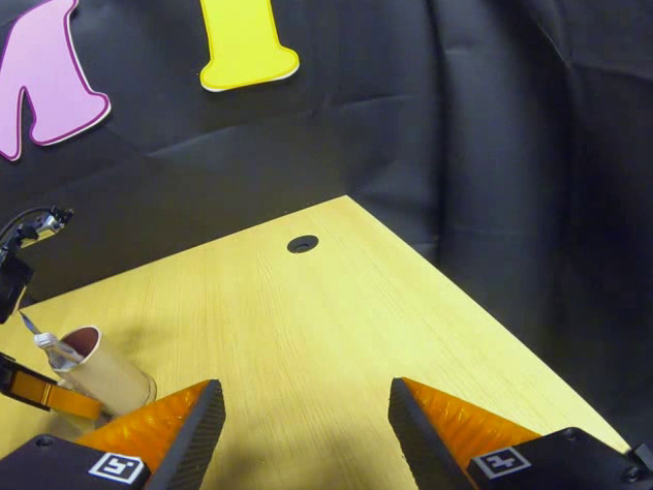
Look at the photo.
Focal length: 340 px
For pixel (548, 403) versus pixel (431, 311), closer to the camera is pixel (548, 403).
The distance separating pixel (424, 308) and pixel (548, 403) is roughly 18 cm.
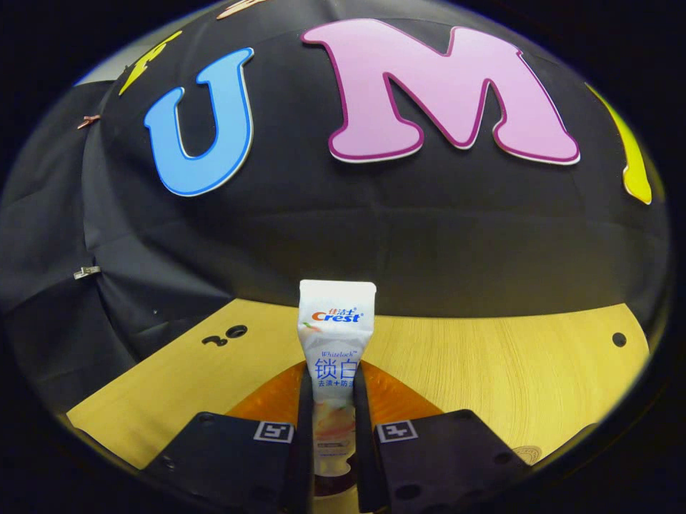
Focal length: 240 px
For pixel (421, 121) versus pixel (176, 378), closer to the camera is pixel (421, 121).
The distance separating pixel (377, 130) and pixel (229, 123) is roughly 23 cm.
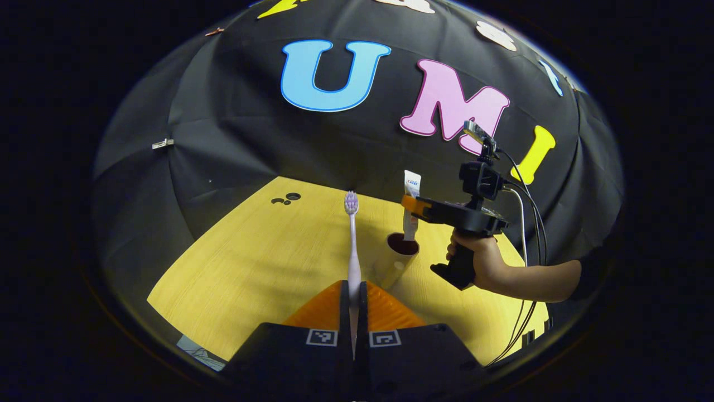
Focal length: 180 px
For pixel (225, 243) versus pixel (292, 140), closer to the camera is pixel (225, 243).
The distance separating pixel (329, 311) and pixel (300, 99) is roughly 57 cm.
